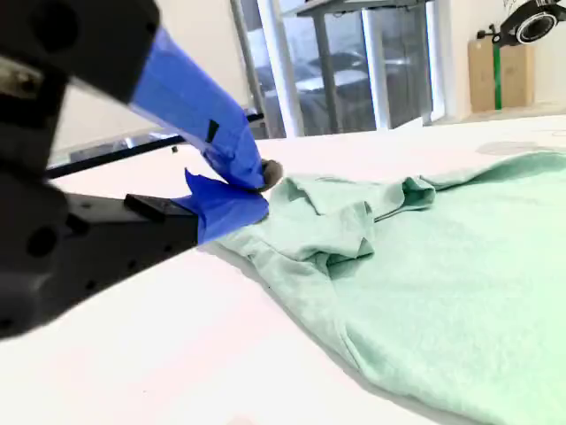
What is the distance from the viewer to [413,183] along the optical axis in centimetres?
24.8
